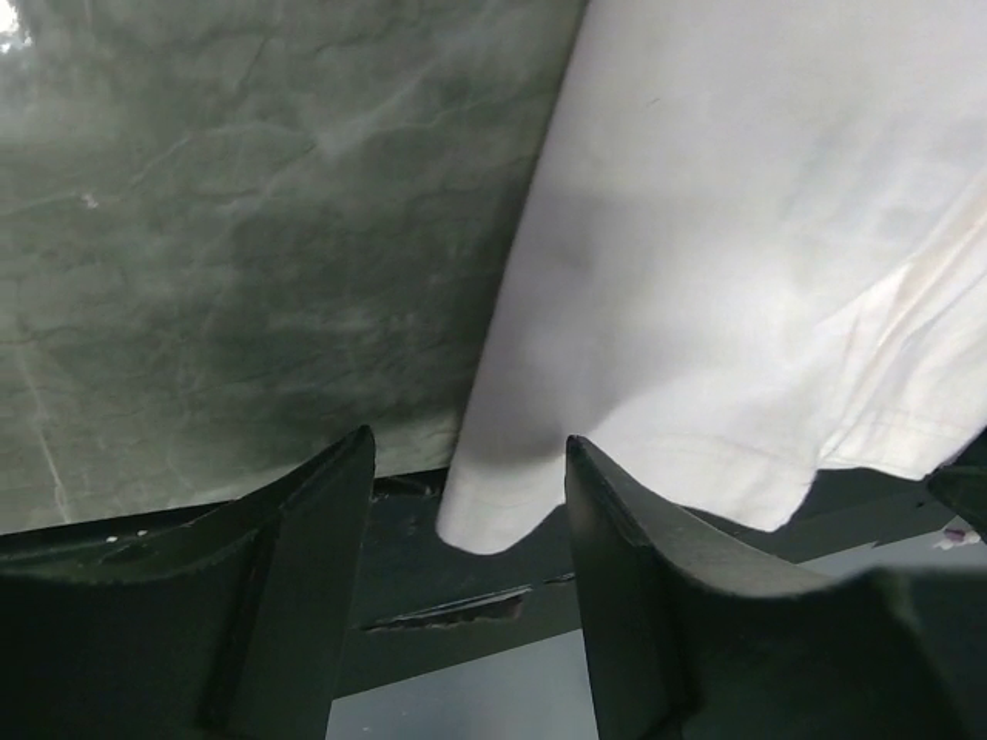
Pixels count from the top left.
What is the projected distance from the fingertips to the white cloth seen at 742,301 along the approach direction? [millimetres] 38
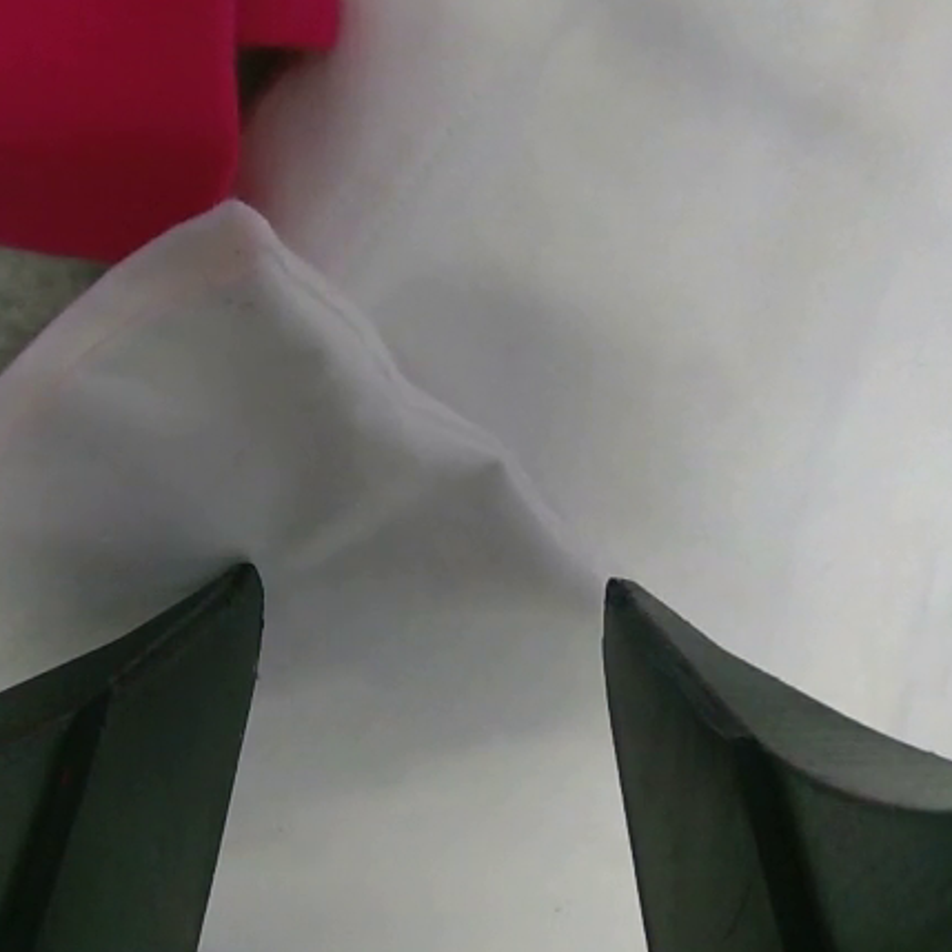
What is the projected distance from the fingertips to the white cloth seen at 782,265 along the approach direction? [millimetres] 58
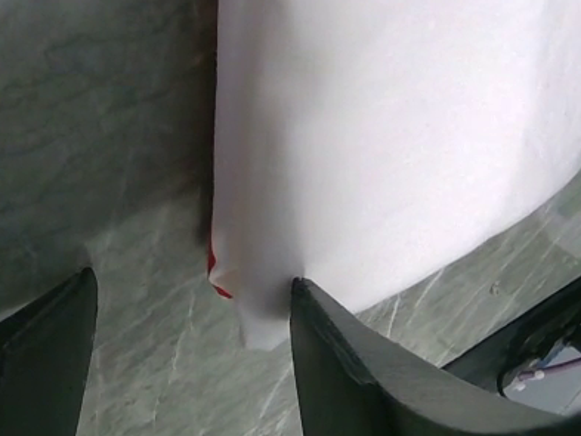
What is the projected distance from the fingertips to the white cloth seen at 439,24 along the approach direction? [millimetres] 42
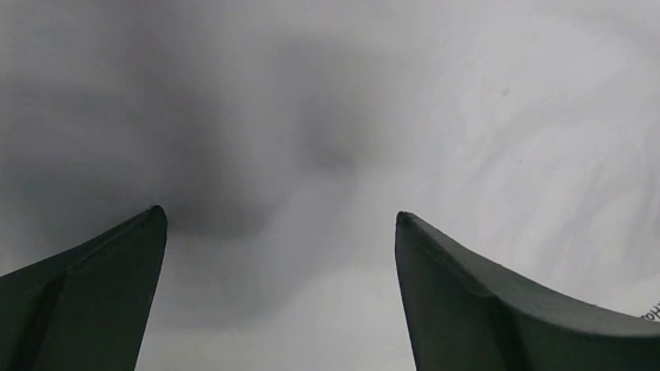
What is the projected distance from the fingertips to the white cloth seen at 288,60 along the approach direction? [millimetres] 39
